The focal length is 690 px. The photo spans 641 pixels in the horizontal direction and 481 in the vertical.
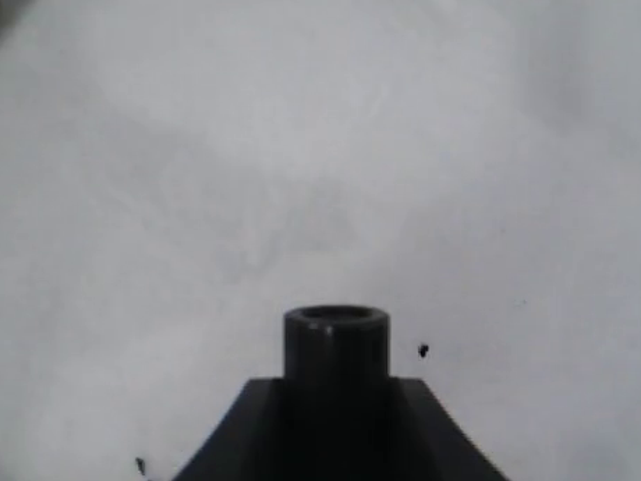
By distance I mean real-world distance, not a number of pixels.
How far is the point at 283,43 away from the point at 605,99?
0.476 feet

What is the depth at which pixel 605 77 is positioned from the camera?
1.013 feet

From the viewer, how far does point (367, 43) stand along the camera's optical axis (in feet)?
0.943

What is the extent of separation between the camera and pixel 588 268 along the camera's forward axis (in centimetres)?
29.2

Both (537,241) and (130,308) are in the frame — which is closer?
(130,308)

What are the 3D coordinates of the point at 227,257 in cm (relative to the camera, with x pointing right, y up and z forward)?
(-3.5, -0.6, 26.2)

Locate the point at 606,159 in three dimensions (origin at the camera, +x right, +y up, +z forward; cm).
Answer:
(12.6, 3.5, 30.2)

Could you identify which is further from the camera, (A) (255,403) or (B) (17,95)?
(B) (17,95)

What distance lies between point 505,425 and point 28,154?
20.8cm

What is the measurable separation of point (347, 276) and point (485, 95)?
0.100 metres

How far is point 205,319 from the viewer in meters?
0.256

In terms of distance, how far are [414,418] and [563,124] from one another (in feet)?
0.772

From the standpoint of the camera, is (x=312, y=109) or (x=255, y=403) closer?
(x=255, y=403)

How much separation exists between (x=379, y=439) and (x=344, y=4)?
0.221m

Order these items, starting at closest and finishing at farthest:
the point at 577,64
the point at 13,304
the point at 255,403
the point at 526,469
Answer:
the point at 255,403, the point at 13,304, the point at 526,469, the point at 577,64

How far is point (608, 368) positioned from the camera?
28.6 cm

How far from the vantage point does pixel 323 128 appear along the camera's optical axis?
10.94 inches

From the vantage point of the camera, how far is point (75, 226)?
252 millimetres

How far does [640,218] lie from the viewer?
0.987 feet

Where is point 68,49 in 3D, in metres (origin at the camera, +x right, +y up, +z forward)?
(-0.094, 0.072, 0.262)

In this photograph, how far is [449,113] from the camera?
0.952 ft

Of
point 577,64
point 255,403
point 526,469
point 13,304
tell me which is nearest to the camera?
point 255,403

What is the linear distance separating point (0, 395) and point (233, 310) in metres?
0.083
